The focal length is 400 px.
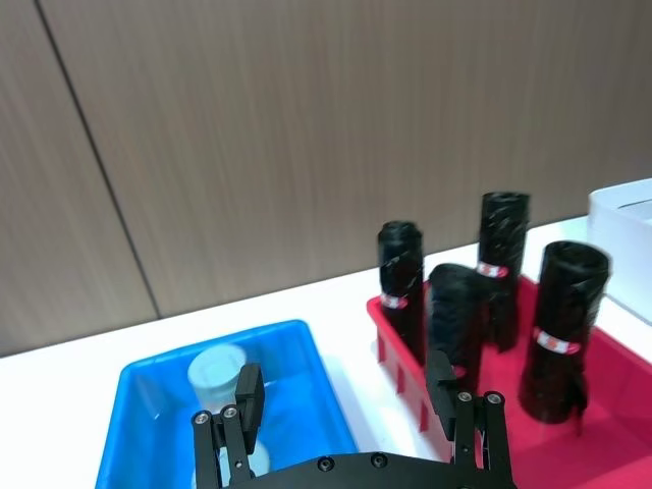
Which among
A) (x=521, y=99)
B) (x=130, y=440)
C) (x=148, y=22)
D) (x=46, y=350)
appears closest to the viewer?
(x=130, y=440)

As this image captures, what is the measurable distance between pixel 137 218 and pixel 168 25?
0.217 m

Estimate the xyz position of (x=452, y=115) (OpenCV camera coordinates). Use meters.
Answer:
(0.170, -0.167, 0.542)

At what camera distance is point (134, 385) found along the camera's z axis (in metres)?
0.355

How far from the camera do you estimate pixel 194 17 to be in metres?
0.415

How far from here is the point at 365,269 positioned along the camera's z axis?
60.9cm

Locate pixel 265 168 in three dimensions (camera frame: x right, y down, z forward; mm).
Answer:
(-78, -88, 501)

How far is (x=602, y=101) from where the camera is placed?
1.961ft

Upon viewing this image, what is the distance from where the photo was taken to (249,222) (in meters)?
0.524

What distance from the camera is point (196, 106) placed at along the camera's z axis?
451mm

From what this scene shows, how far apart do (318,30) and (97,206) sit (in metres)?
0.325

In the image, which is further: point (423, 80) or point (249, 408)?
point (423, 80)

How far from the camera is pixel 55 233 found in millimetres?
460

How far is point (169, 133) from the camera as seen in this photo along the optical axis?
0.454m

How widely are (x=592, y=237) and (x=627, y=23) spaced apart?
1.032ft

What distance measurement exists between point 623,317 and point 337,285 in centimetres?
35.2

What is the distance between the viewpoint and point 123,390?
336 mm

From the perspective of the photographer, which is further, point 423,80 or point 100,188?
point 423,80

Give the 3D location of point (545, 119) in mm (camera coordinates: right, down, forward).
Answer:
(320, -175, 585)

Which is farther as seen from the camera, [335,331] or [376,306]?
[335,331]

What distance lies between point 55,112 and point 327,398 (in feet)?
1.294

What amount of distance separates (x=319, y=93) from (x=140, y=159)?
223 mm

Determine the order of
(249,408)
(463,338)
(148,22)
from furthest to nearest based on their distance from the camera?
(148,22) > (463,338) > (249,408)
